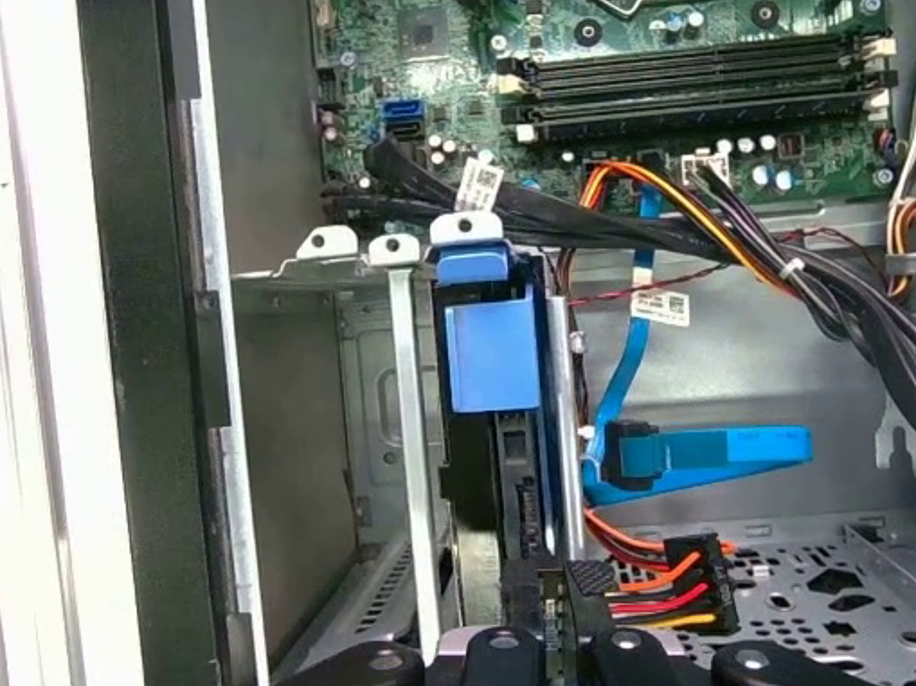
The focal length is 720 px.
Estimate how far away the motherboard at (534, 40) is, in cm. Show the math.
Physical span ≈ 24.1 cm
Opposite edges: (315, 40), (891, 40)
Span in the image = 891 - 315 = 576 px
Depth = focal length × physical span / span in the image = 720 × 24.1 / 576 = 30.1 cm
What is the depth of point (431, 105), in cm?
31.3
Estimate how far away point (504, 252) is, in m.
0.173
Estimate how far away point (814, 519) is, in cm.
32.6
